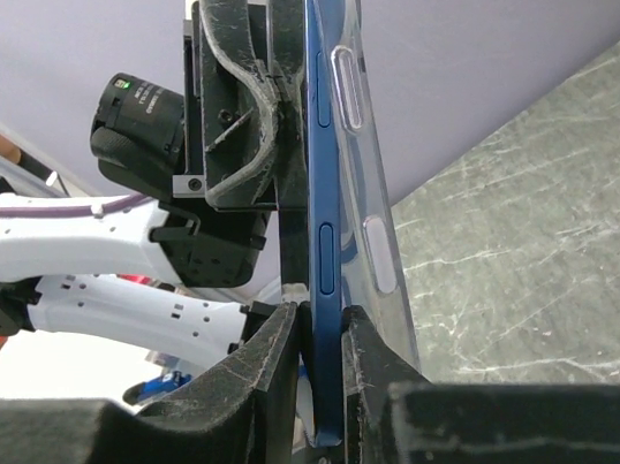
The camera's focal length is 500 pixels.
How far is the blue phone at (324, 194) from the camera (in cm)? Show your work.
Real size ≈ 10.7 cm
Edges: (321, 40), (329, 445)
Size in pixels = sqrt((329 - 321)^2 + (445 - 40)^2) = 405 px
Depth = focal length * real size / size in pixels = 500 * 10.7 / 405 = 13.2 cm
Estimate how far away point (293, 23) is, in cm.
22.0
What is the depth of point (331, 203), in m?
0.132
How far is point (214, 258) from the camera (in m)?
0.365
